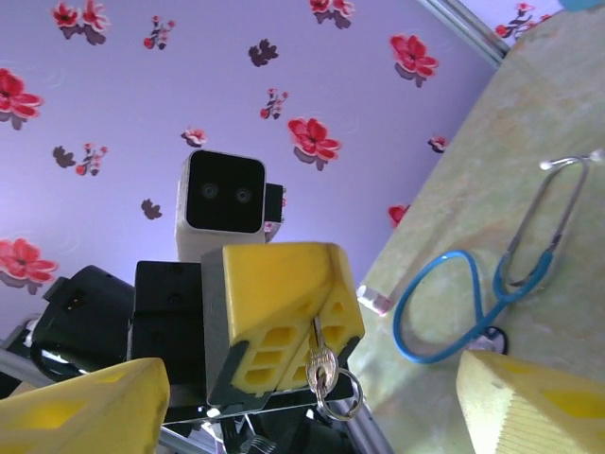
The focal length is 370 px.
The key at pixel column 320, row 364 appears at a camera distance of 0.116 m.
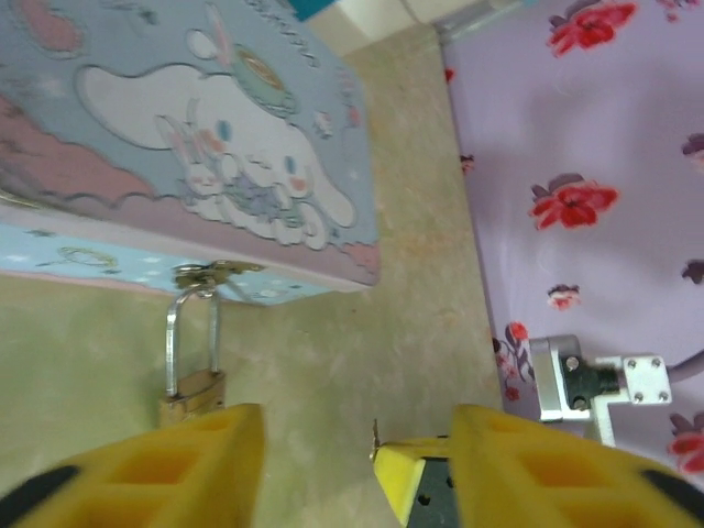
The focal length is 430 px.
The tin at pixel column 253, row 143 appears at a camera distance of 0.165 m.
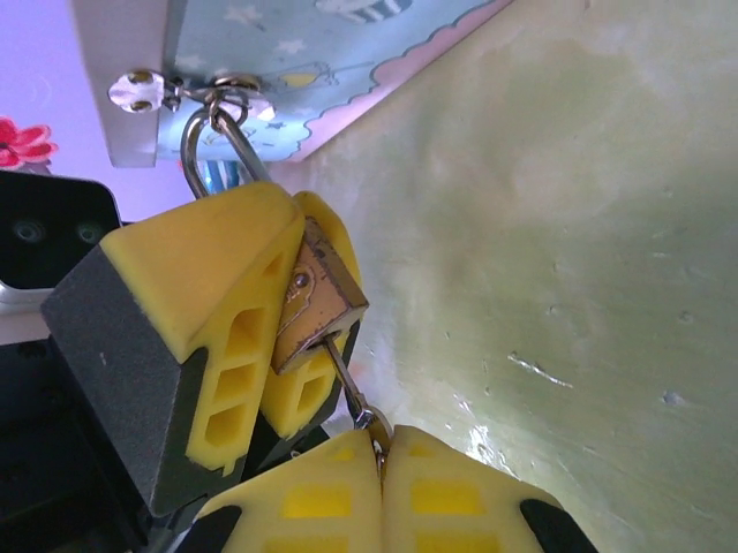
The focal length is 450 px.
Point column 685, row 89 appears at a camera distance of 0.063 m.
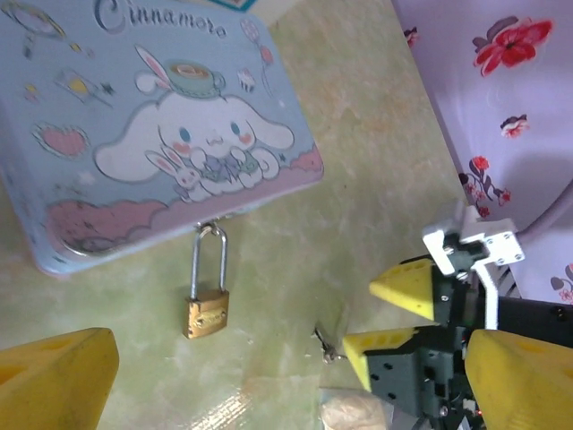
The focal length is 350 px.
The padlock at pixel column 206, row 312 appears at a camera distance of 0.224 m.
